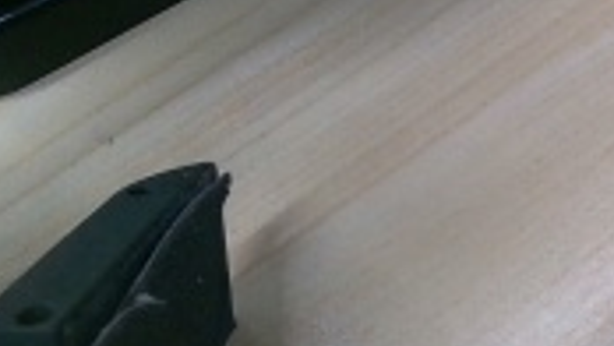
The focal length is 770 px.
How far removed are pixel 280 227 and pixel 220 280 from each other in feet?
0.06

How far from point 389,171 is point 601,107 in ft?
0.11

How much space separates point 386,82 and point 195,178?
1.69 inches

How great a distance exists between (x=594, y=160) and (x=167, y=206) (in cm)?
6.2

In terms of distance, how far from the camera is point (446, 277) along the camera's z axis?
10.4cm

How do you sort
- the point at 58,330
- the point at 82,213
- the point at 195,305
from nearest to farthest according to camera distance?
the point at 58,330
the point at 195,305
the point at 82,213

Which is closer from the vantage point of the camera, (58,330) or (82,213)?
(58,330)

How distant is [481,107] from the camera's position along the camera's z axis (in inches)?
4.54

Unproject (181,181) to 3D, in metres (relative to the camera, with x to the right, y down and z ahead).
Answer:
(-0.013, 0.001, 0.087)

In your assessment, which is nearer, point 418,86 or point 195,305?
point 195,305

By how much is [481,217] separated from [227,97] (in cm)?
4.4

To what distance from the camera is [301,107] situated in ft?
0.39

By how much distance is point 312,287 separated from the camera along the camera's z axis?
10.6cm

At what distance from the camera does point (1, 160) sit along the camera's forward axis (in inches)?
4.86

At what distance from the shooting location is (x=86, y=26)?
127 mm

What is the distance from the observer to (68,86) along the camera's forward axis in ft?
0.42

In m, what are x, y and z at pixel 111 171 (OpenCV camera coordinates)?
(-0.028, 0.000, 0.120)

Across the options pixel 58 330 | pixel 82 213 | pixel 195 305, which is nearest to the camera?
pixel 58 330

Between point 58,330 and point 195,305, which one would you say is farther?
point 195,305

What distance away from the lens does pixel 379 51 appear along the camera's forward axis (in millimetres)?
123

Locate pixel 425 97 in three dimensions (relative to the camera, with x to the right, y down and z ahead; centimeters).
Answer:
(1.8, -1.2, 11.8)

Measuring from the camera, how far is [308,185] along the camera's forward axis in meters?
0.11

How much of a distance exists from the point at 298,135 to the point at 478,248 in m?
0.03
